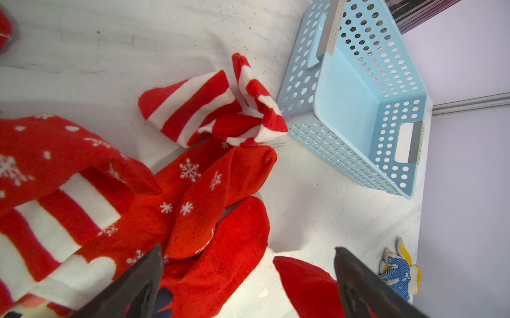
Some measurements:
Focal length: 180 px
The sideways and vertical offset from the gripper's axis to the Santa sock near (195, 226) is 4.6cm to the left and 2.8cm down.
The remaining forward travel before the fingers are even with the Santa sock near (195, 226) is 4.5cm.
